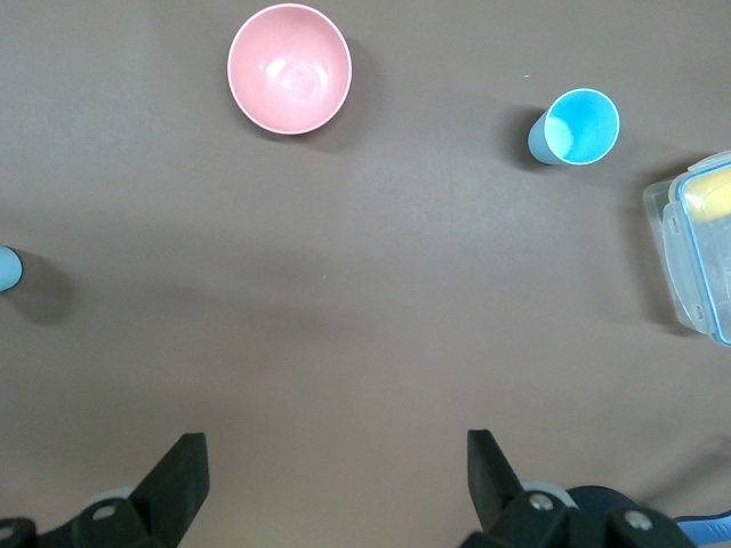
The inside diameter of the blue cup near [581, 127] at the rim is 6.7 cm.
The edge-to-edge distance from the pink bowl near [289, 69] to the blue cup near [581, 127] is 20.5 cm.
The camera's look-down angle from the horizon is 82 degrees.
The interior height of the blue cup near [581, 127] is 6.6 cm.
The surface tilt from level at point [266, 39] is 51 degrees.
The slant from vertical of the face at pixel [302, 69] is 79 degrees.
